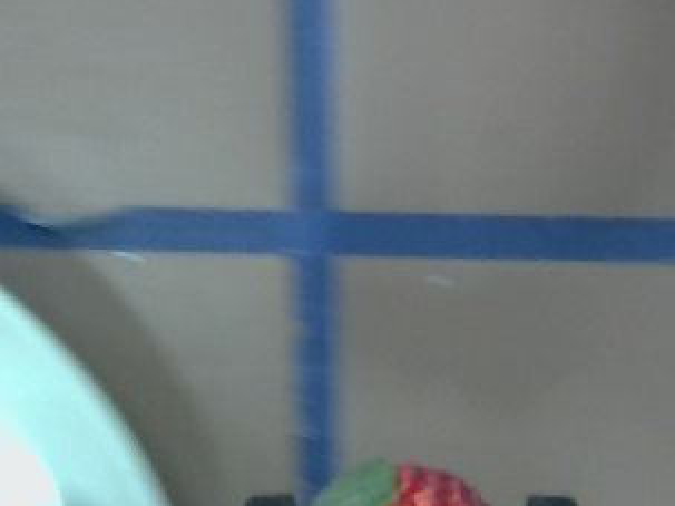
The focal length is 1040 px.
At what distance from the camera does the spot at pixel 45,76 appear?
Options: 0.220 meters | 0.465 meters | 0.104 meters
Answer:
0.220 meters
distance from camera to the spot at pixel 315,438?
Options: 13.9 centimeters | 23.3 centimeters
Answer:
23.3 centimeters
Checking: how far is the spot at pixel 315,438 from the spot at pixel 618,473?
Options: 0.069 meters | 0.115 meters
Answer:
0.069 meters
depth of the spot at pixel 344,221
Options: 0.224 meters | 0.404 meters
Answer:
0.224 meters
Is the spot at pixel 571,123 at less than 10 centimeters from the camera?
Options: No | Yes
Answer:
No
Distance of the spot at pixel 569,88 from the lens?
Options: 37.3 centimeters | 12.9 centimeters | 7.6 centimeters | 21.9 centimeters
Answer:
21.9 centimeters
